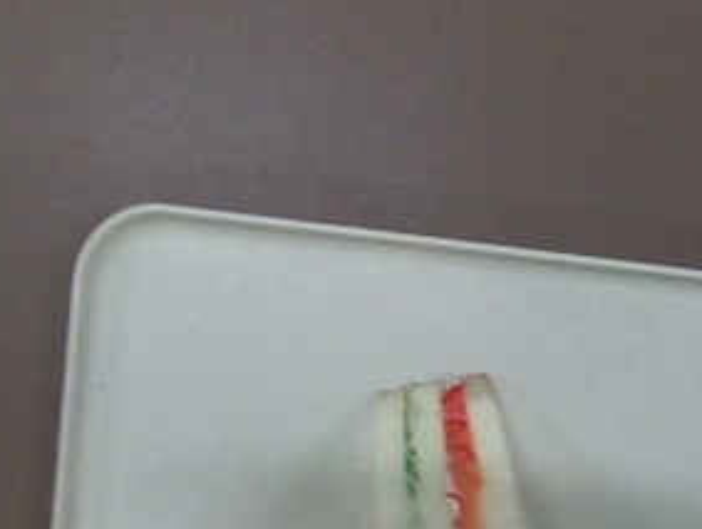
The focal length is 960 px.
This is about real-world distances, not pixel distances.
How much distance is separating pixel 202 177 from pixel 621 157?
0.167 metres

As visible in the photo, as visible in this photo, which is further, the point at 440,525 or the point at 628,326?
the point at 628,326

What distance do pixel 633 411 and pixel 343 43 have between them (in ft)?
0.613

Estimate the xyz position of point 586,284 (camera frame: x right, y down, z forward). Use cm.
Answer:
(9.4, 0.9, 38.9)

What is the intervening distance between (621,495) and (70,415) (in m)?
0.228

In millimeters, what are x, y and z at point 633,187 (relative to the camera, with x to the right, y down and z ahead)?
(112, -29, 390)

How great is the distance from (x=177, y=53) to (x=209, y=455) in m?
0.162

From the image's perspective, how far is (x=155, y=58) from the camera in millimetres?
398

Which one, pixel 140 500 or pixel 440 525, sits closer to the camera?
pixel 440 525

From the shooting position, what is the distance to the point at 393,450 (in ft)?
1.213

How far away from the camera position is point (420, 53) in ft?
1.294

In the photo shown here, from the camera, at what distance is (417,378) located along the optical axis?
39.1cm

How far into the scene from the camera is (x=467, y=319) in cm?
39.0

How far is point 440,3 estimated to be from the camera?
15.54 inches

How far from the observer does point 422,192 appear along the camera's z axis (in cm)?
39.3

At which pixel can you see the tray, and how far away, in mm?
(204,418), 393 mm

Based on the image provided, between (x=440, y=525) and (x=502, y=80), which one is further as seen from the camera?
(x=502, y=80)

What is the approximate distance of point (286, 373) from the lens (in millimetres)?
392
